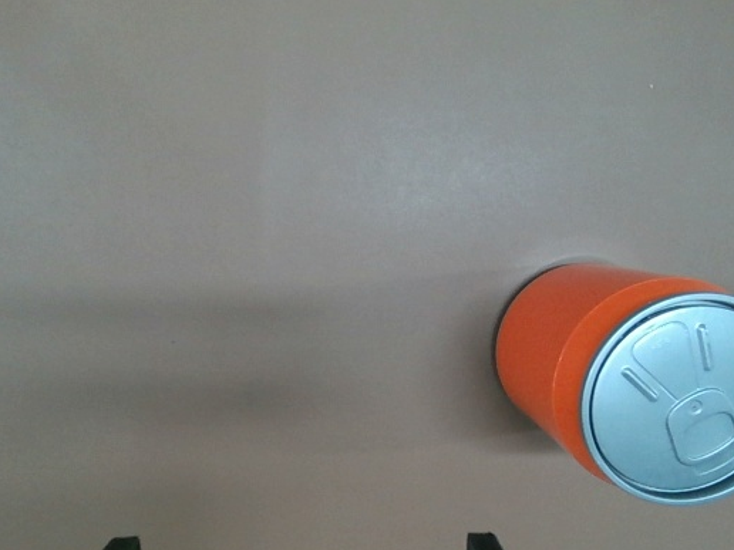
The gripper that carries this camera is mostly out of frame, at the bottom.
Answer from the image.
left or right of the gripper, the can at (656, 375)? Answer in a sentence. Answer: I'd say right.
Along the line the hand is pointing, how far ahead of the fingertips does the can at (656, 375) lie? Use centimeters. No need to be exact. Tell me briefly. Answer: Approx. 24 centimeters.
